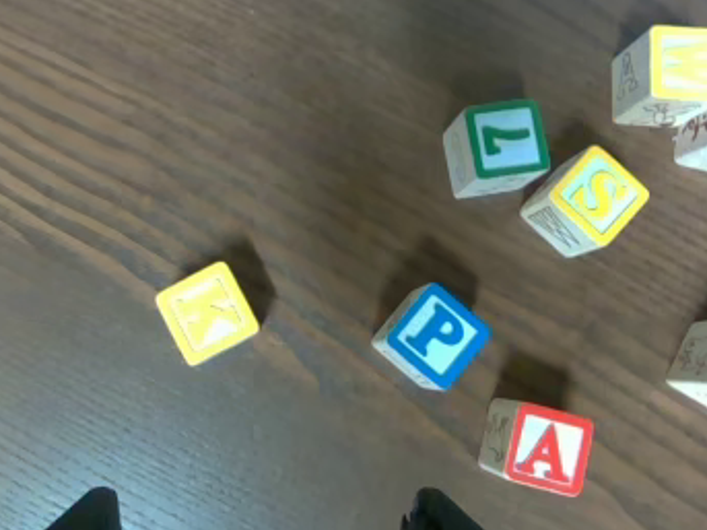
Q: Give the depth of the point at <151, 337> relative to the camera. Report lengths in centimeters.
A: 26.9 centimeters.
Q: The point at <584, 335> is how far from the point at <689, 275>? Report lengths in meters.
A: 0.054 meters.
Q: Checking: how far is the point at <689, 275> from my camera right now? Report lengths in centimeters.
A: 30.9 centimeters.
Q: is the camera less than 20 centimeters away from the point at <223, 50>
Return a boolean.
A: False
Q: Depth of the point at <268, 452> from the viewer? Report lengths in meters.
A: 0.270 meters.
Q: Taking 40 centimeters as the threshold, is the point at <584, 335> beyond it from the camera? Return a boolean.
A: False
